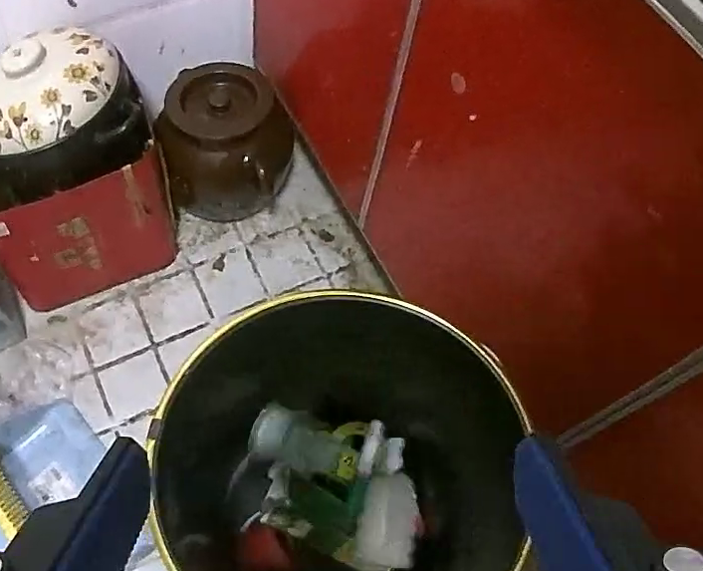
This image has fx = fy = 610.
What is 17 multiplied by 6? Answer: 102
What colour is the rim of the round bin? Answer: Yellow-gold
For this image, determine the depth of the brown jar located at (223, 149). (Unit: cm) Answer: 85.0 cm
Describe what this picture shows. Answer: Looking down from between two gripper fingers, the camera sees an open round bin with some rubbish inside, on a dirty tiled floor beside red panels, with a lidded pot and a brown jar behind it.
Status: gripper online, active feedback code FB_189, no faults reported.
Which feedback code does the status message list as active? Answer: The active feedback code is FB_189.
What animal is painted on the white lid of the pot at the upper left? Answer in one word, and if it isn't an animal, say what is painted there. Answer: Flowers
